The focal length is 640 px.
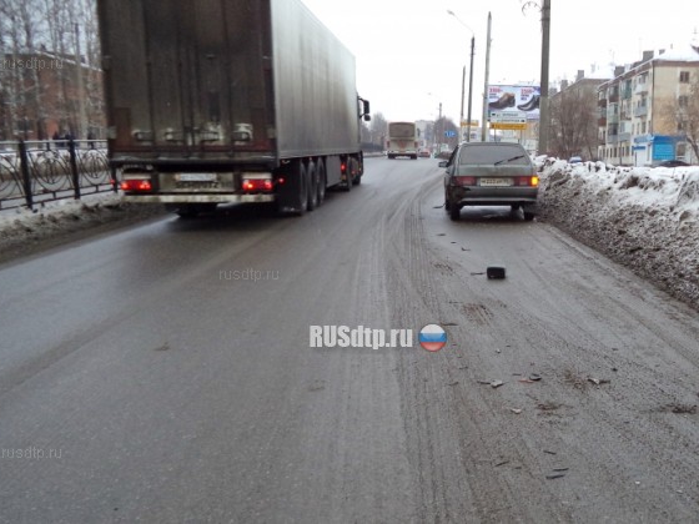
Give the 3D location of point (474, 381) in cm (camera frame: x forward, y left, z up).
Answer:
(421, -84, -79)

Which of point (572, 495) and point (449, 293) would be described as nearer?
point (572, 495)

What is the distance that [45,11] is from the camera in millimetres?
39277

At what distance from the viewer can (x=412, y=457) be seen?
10.5ft

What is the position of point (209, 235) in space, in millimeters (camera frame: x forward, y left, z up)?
(11040, 2423, 464)

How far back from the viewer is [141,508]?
2788mm

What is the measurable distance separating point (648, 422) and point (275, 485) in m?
2.12

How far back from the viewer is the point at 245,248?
9578 mm

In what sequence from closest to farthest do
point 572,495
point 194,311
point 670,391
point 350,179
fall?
point 572,495 → point 670,391 → point 194,311 → point 350,179

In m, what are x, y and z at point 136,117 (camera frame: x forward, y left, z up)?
(10.85, 3.60, 2.44)

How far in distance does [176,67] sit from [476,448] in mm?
9199

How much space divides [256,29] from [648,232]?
687cm

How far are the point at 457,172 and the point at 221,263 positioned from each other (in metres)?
5.59

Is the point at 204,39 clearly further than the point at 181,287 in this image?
Yes

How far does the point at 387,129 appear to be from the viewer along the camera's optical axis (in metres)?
55.1

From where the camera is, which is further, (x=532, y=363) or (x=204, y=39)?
(x=204, y=39)

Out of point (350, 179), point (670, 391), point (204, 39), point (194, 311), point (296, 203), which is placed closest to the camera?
point (670, 391)

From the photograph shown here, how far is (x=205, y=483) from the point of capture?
299 centimetres

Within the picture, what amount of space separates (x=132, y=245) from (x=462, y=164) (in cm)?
635

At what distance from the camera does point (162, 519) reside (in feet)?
8.87

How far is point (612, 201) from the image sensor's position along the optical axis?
35.7 ft

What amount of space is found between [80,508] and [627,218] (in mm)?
8808

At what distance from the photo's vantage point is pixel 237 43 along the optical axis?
10.6 metres
